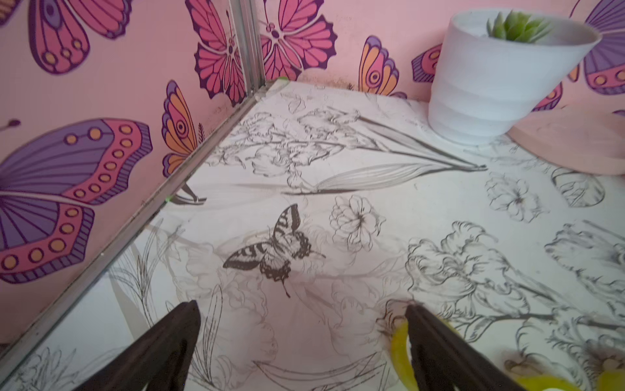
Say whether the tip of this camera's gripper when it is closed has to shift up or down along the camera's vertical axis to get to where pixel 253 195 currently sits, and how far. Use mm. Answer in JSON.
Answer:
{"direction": "up", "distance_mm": 47}

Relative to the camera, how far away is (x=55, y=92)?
7.71 inches

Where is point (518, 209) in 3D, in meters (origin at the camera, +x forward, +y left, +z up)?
(0.222, -0.220, -0.017)

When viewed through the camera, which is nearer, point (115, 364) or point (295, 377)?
point (115, 364)

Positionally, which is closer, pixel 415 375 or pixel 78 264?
pixel 415 375

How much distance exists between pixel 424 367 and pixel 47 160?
0.317 m

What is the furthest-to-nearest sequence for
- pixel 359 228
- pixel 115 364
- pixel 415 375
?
pixel 359 228 → pixel 415 375 → pixel 115 364

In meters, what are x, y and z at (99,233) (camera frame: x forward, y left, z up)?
(0.256, 0.236, -0.046)

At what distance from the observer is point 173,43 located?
292mm

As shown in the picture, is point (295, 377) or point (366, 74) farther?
point (366, 74)

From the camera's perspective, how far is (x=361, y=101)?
0.359 metres

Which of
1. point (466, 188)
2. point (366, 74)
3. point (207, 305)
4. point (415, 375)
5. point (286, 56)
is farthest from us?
point (286, 56)

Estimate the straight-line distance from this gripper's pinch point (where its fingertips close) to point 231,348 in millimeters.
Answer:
98

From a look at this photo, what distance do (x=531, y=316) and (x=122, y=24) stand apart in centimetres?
45.0

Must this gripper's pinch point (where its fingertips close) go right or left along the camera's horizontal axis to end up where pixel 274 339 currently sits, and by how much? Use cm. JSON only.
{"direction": "left", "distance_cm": 2.0}

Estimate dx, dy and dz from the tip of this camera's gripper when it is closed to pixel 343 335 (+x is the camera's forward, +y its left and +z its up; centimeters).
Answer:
(6.6, -3.1, -4.9)

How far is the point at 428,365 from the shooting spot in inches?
3.20

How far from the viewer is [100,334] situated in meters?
0.165

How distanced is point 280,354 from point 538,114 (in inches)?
16.98

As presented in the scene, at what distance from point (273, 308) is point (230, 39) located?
1.364 ft

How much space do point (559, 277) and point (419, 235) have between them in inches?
4.26

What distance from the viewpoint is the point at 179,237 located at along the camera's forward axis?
21.6cm

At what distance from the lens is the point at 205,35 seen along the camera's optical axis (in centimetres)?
33.8

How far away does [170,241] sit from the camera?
0.213 meters

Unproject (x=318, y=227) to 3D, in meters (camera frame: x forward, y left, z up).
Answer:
(0.218, -0.016, -0.033)

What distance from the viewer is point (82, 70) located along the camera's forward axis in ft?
0.688

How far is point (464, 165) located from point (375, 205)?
0.130 metres
